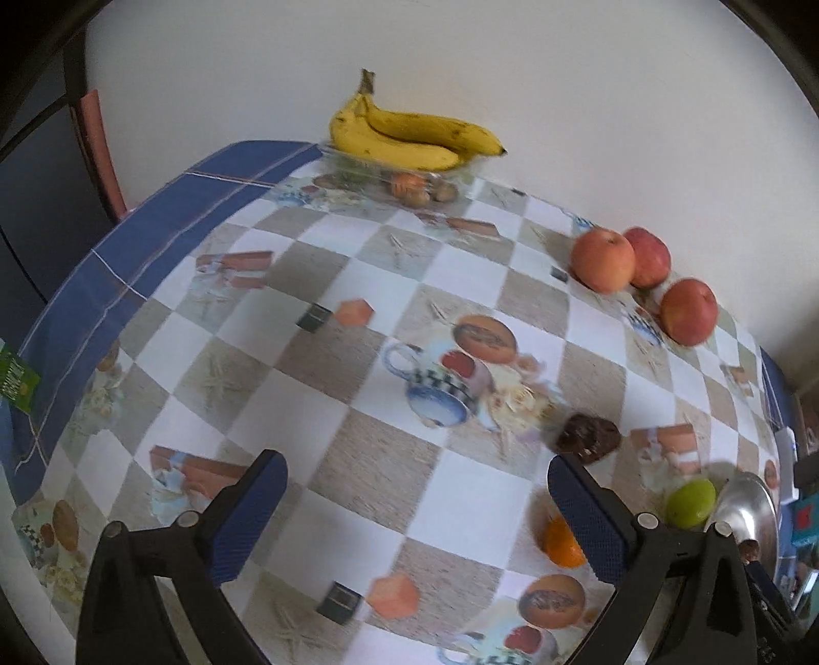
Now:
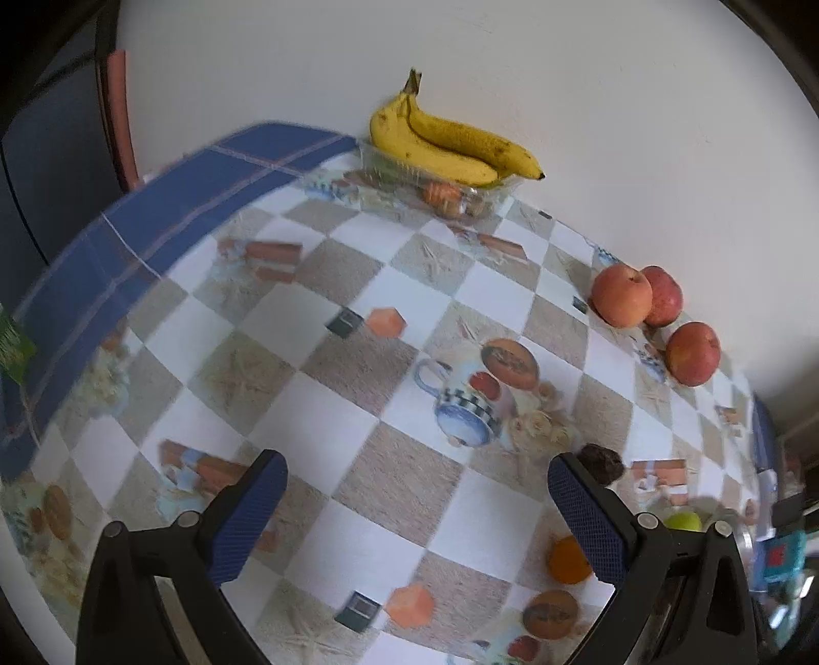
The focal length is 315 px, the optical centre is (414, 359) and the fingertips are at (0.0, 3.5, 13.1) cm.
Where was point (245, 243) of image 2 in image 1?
[220, 257]
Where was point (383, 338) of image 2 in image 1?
[351, 328]
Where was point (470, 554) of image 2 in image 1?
[454, 539]
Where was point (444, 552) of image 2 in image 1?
[425, 538]
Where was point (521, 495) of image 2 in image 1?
[506, 474]
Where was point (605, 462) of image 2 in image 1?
[597, 432]
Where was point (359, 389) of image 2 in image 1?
[329, 379]
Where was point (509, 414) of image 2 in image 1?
[486, 390]
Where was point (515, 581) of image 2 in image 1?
[507, 567]
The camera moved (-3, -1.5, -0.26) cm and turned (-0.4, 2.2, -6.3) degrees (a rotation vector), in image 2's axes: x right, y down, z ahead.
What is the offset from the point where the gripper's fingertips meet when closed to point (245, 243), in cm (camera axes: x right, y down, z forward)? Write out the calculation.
Match in image 1: (220, 257)
Lens distortion: too large to triangulate
Depth by eye ~ 25.7 cm
Right of the camera ~ -16.3 cm
Down from the camera ~ -11.2 cm
From the fingertips = (right, down, depth) - fingertips = (-16.3, -11.2, 25.7) - (0.0, 3.5, 13.1) = (-16.3, -14.7, 12.6) cm
Between the fingers? no
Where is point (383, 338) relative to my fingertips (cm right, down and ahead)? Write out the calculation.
Match in image 1: (351, 328)
Lens distortion: small
Corrected for the turn = (351, 328) rotated by (0.4, -2.2, 6.3) degrees = (342, 318)
Parallax in x = 342 - 383 = -41 px
Pixels from centre = 342 - 414 = -72 px
Depth = (focal length * move right - pixels from centre * move ahead) / parallax = (315 * (-3) - (-72) * (-0.26)) / (-41) = (-945 - 18.72) / (-41) = -963.72 / (-41) = 23.5 cm
Right of the camera = (x - centre x) * depth / focal length = (383 - 414) * 23.5 / 315 = -2.3 cm
Down from the camera = (y - centre y) * depth / focal length = (338 - 359) * 23.5 / 315 = -1.6 cm
From the fingertips = (right, down, depth) - fingertips = (-2.3, -1.6, 23.5) - (0.0, 3.5, 13.1) = (-2.3, -5.1, 10.4) cm
Between the fingers? no
